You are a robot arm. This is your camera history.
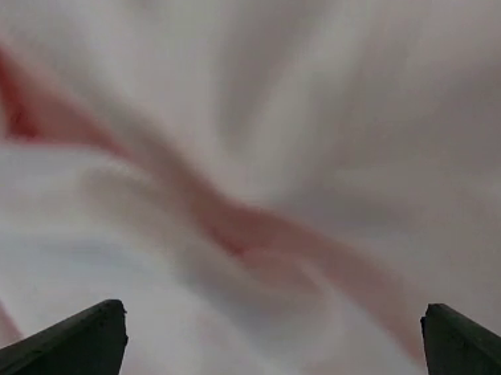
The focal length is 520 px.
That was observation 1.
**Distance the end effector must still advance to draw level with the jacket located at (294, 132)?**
3.4 inches.

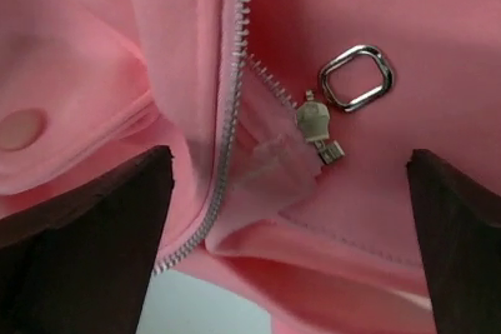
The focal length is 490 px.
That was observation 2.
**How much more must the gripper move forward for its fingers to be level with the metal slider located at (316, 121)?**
0.4 inches.

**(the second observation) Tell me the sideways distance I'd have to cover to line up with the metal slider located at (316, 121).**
Right 0.3 inches.

